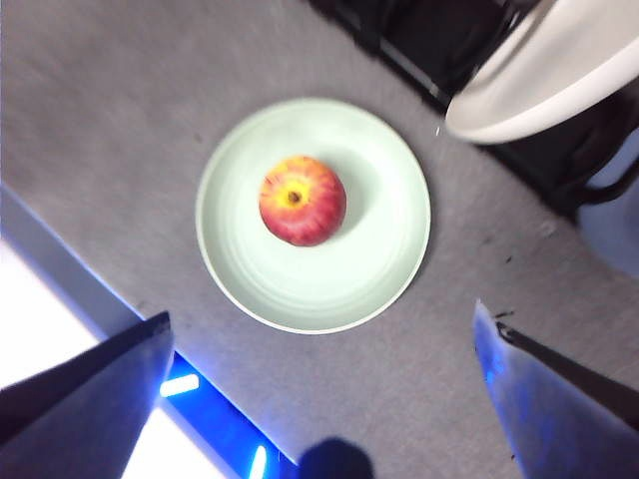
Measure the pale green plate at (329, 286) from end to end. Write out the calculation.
Physical size ≈ 20.3 cm
Opposite edges: (313, 99), (313, 333)
Size in pixels = 333 - 99 = 234 px
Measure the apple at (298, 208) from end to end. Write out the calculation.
Physical size ≈ 6.6 cm
Opposite edges: (283, 240), (321, 163)
Size in pixels = sqrt((321 - 283)^2 + (240 - 163)^2) = 86 px
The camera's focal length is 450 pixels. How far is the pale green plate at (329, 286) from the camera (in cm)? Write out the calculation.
Distance = focal length * physical size / size in pixels = 450 * 20.3 / 234 = 39.0 cm
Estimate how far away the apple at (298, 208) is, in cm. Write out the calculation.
Distance = focal length * physical size / size in pixels = 450 * 6.6 / 86 = 34.5 cm
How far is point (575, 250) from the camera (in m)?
0.401
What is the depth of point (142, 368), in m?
0.103
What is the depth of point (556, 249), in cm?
40.1
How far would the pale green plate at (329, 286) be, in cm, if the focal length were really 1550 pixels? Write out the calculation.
Distance = focal length * physical size / size in pixels = 1550 * 20.3 / 234 = 134.5 cm
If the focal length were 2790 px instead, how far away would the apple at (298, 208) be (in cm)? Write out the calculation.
Distance = focal length * physical size / size in pixels = 2790 * 6.6 / 86 = 214.1 cm
